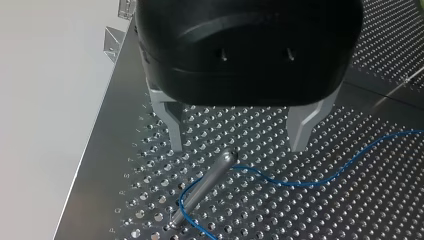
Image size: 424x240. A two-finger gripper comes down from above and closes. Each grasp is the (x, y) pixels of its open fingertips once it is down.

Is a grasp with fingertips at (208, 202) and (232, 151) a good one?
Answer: Yes

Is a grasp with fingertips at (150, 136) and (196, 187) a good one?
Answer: No

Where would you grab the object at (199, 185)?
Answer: [[194, 179], [237, 186]]

